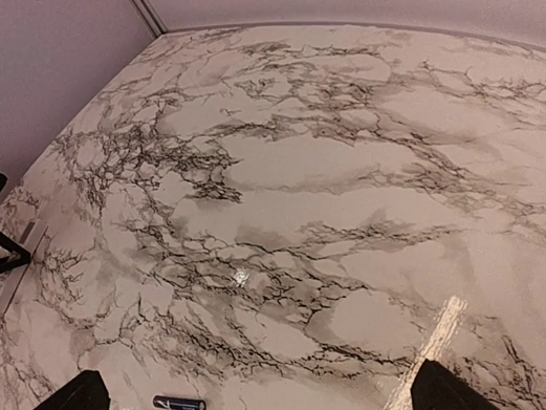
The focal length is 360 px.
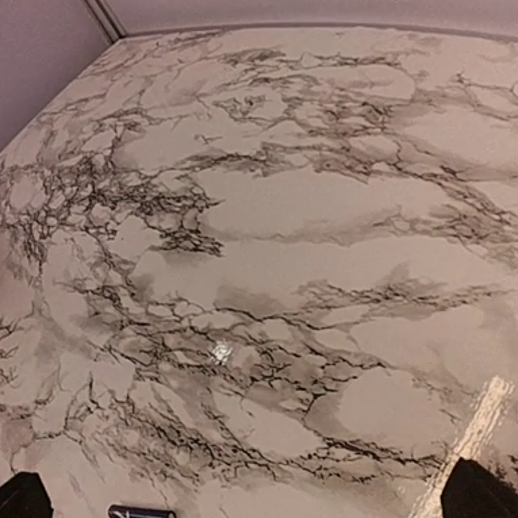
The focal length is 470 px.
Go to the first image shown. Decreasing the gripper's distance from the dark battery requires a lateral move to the left.
